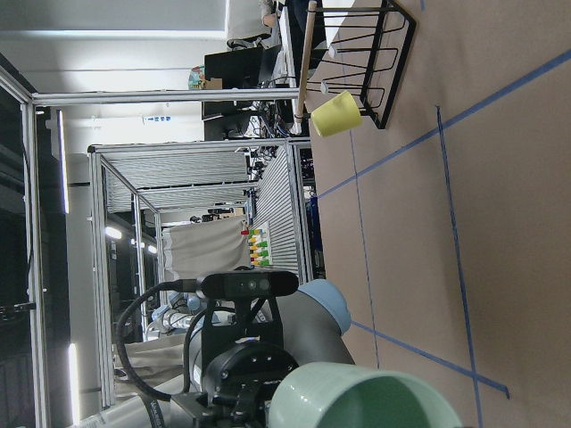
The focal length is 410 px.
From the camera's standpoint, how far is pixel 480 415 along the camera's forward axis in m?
0.643

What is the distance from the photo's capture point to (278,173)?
7.653 feet

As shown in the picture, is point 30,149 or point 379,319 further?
point 30,149

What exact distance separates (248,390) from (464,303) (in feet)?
1.589

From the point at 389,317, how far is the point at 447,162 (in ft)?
1.408

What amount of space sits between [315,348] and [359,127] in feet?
2.350

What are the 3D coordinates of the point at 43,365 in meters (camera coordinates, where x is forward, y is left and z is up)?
(1.288, 0.762, -0.478)

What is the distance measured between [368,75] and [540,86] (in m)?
0.485

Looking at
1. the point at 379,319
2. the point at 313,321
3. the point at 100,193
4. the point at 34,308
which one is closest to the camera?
the point at 313,321

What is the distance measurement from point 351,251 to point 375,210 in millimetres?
229

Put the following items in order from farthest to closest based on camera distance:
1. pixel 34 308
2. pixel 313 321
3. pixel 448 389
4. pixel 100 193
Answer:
pixel 100 193 > pixel 34 308 > pixel 448 389 > pixel 313 321

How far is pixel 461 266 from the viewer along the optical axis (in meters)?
0.661

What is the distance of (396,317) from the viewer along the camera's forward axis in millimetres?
915

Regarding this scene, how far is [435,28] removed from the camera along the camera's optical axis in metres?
0.668

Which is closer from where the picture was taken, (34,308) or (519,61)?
(519,61)

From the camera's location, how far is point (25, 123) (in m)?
1.343

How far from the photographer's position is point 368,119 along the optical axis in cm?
96.5

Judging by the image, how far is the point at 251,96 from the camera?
142.4 centimetres

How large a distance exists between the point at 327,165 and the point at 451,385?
76.4 cm

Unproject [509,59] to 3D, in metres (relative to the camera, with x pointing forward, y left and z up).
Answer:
(0.517, -0.280, 0.193)

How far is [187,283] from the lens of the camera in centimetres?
35.5

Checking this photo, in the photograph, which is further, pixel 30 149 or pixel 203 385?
pixel 30 149

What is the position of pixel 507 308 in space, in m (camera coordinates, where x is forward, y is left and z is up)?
(0.565, -0.302, -0.132)
